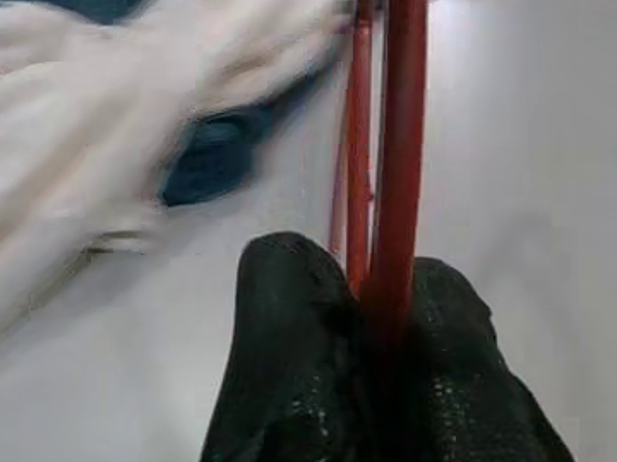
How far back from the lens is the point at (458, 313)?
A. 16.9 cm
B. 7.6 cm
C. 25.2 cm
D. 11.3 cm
B
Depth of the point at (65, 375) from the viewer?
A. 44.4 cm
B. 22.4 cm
B
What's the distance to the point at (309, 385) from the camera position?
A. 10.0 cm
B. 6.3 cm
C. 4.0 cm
B
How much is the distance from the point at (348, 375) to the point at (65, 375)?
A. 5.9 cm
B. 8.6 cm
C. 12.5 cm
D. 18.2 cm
D
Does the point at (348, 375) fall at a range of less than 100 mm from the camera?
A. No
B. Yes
B
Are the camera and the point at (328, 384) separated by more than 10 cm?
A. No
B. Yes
A
